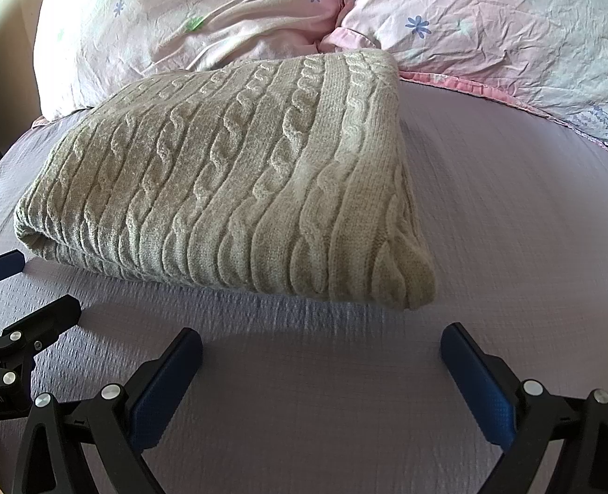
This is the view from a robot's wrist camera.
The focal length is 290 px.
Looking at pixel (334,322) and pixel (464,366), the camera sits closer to pixel (464,366).
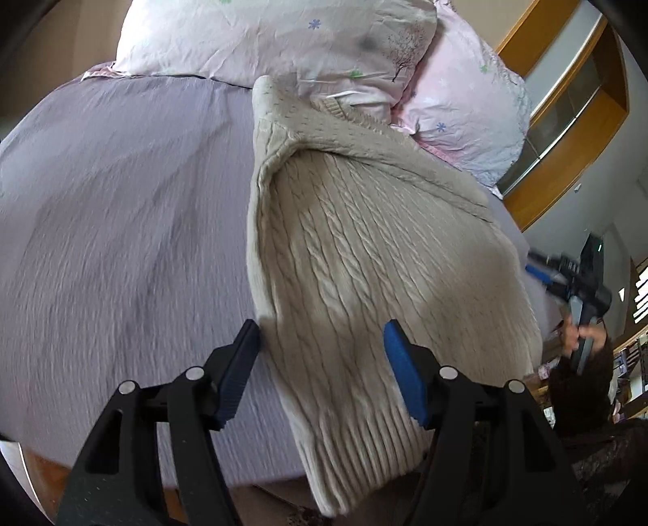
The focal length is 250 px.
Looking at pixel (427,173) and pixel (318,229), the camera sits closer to pixel (318,229).
